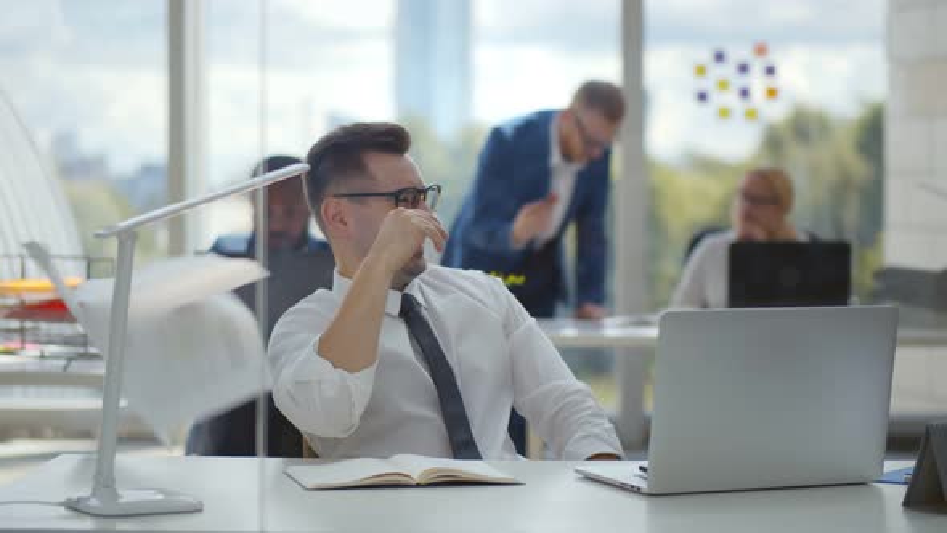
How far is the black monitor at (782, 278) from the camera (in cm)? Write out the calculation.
Edge pixels: (727, 274), (851, 273)
True size ≈ 30.7 cm
Size in pixels = √((851 - 727)² + (274 - 273)²) = 124 px
Focal length ≈ 2110 px
Depth = focal length · true size / size in pixels = 2110 · 30.7 / 124 = 522.4 cm
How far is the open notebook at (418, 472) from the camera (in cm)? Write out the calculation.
Edge pixels: (285, 473), (496, 467)
True size ≈ 26.2 cm
Size in pixels = √((496 - 285)² + (473 - 467)²) = 211 px
Depth = focal length · true size / size in pixels = 2110 · 26.2 / 211 = 262.0 cm
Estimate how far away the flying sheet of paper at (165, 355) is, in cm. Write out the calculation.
Edge pixels: (39, 267), (263, 267)
True size ≈ 25.8 cm
Size in pixels = 263 - 39 = 224 px
Depth = focal length · true size / size in pixels = 2110 · 25.8 / 224 = 243.0 cm
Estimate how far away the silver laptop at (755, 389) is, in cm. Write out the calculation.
Edge pixels: (575, 467), (884, 461)
True size ≈ 37.9 cm
Size in pixels = √((884 - 575)² + (467 - 461)²) = 309 px
Depth = focal length · true size / size in pixels = 2110 · 37.9 / 309 = 258.8 cm
